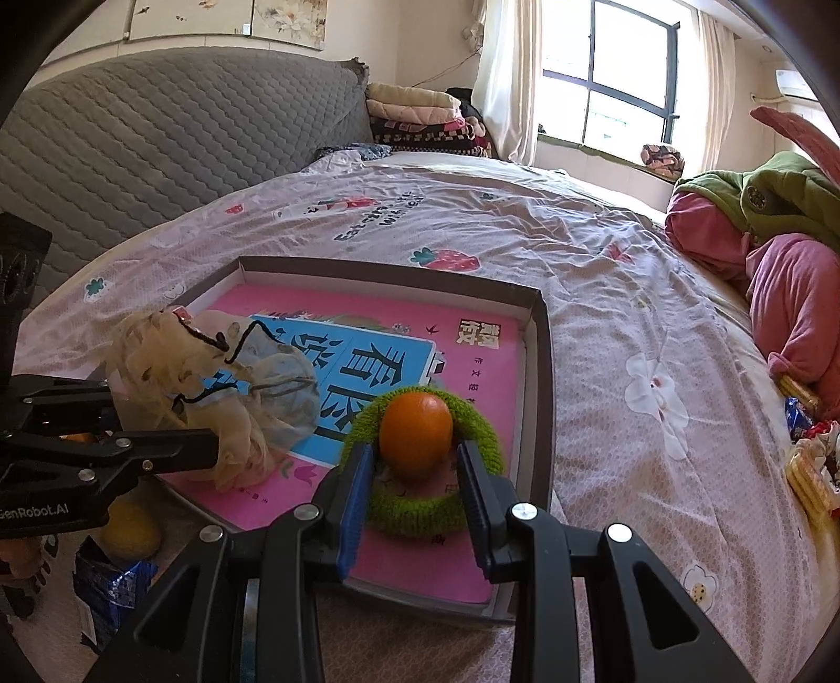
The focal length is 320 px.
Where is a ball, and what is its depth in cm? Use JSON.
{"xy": [415, 427], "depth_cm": 13.0}
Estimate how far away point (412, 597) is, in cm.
10.1
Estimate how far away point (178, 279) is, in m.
0.305
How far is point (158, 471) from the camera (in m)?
0.095
